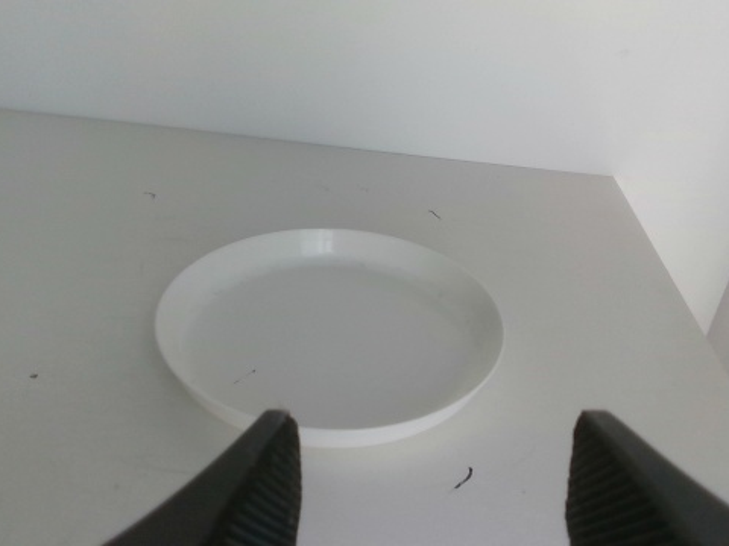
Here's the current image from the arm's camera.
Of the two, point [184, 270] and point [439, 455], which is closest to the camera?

Point [439, 455].

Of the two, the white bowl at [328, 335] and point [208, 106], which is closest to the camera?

The white bowl at [328, 335].

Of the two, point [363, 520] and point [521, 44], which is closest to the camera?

Point [363, 520].

